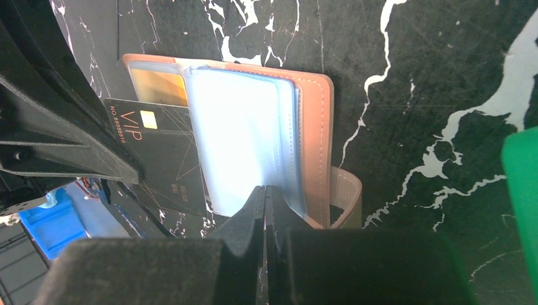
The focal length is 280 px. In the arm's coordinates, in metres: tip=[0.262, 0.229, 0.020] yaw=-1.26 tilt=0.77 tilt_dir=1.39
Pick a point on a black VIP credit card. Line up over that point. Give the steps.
Black VIP credit card: pixel (151, 127)
Where the gripper would land: (276, 182)
Gap right in the image ≈ -0.071 m
Gap up in the image ≈ 0.024 m
Image right, in the arm's axes = (cos(yaw), sin(yaw)) = (cos(-1.26), sin(-1.26)) = (0.306, -0.952)
Image up, in the arm's axes = (-sin(yaw), cos(yaw)) = (0.952, 0.306)
Move = gap right × image right + gap up × image up = -0.071 × (0.306, -0.952) + 0.024 × (0.952, 0.306) = (0.001, 0.075) m
Target = tip + move = (0.262, 0.229) + (0.001, 0.075) = (0.263, 0.304) m
Length of the move = √(0.001² + 0.075²) = 0.075 m
Lined up before moving (within 0.02 m)? 0.075 ≥ 0.02, so no
